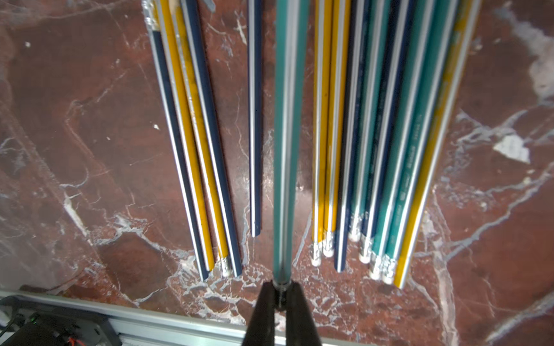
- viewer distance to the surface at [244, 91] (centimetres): 12.0
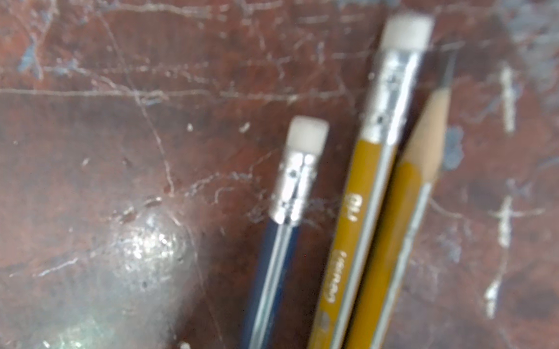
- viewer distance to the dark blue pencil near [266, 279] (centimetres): 7.7
